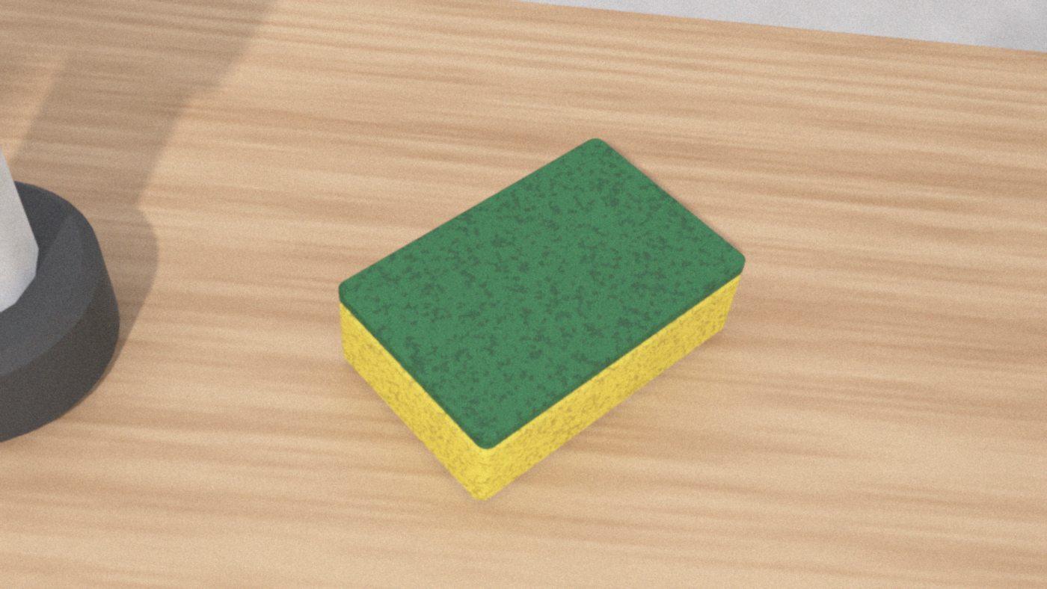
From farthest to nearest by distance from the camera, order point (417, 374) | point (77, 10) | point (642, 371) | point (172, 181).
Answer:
point (77, 10) > point (172, 181) > point (642, 371) > point (417, 374)

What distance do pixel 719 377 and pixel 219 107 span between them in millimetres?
197

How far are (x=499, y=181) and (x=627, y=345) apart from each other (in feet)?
0.337

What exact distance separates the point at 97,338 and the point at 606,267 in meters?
0.143

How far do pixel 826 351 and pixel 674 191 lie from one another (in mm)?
78

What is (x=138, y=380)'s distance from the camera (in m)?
0.340

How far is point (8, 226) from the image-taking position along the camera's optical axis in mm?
299

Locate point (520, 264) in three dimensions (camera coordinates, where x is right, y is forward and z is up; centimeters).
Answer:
(-0.1, 33.5, 0.9)

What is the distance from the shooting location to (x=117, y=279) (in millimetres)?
363

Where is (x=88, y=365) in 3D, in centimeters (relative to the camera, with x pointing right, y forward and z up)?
(-12.0, 32.7, -2.0)

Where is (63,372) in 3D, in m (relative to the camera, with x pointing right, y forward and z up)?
(-0.123, 0.318, -0.021)

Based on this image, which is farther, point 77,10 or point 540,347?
point 77,10

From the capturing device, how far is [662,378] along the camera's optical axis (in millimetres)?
354

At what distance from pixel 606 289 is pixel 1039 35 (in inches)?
53.24

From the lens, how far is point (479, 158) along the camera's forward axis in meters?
0.407

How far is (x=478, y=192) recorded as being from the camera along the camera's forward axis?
0.397m

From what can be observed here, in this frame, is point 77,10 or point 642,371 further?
point 77,10

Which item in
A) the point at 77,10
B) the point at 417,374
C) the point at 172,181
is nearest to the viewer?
the point at 417,374

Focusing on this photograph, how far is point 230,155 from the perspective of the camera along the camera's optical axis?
400 millimetres

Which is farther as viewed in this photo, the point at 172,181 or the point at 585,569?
the point at 172,181

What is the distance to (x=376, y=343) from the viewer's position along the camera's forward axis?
0.323 metres

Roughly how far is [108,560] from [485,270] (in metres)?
0.125

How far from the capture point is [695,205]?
0.401 meters
